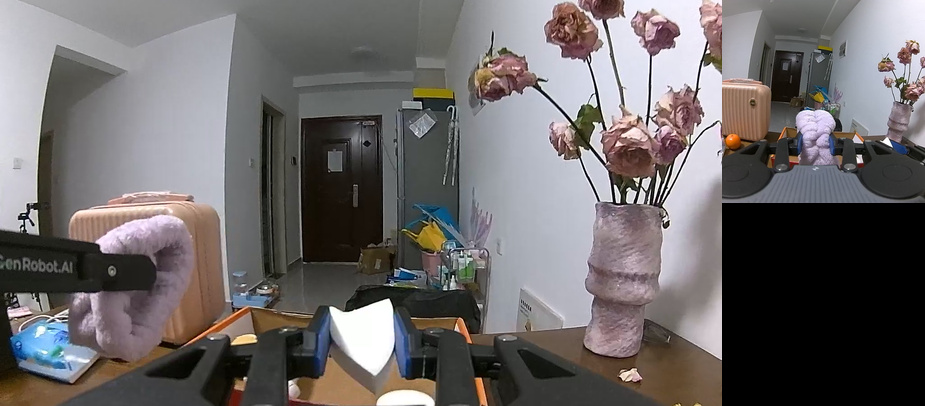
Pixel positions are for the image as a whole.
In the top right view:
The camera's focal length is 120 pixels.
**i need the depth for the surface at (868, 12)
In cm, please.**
About 120.5 cm.

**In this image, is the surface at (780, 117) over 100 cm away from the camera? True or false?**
True

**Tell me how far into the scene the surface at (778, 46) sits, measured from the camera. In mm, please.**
About 4144 mm from the camera.

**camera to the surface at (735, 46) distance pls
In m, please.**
1.949 m.

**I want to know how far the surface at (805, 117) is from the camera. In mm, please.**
The camera is 152 mm from the surface at (805, 117).

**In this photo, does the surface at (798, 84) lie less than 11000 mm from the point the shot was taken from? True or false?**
True

